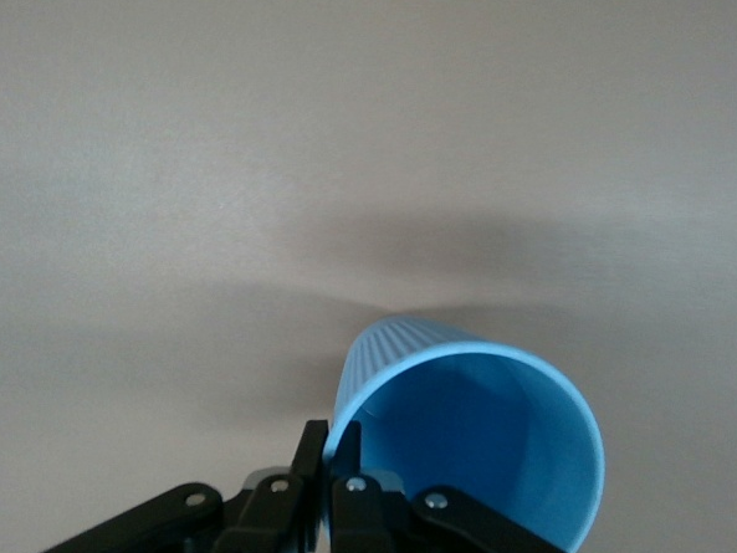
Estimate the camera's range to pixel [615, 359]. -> 26.2 cm.
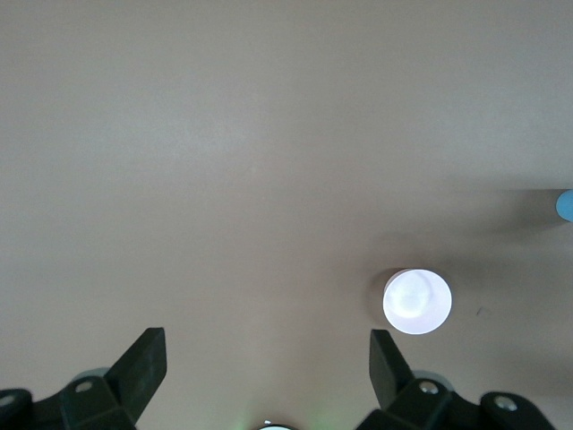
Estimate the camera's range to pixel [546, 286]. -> 62.6 cm.
